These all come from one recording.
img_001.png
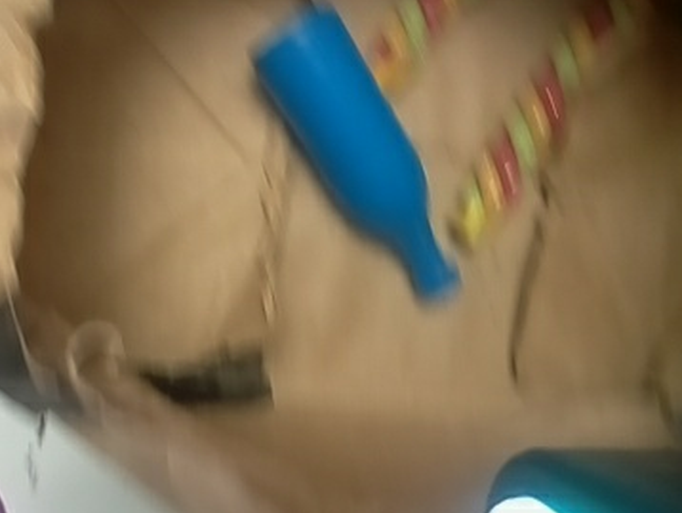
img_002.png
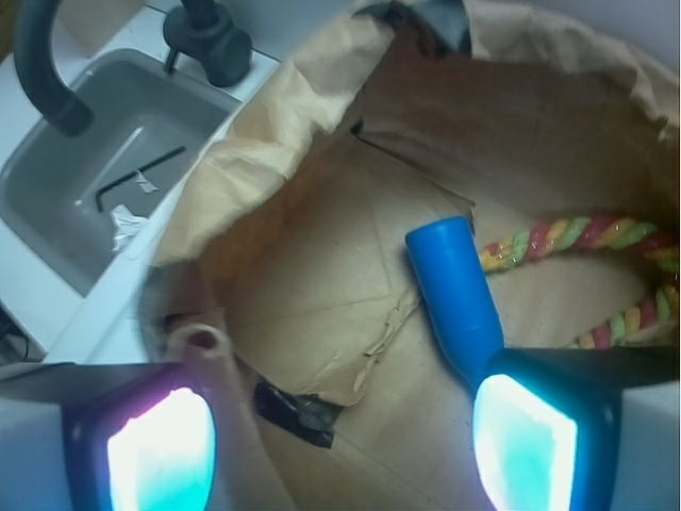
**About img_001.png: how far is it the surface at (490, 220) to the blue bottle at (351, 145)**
approximately 0.067 m

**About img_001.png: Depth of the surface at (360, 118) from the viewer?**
approximately 0.230 m

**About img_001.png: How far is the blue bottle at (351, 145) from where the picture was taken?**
approximately 0.231 m

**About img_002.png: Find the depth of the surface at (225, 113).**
approximately 0.317 m

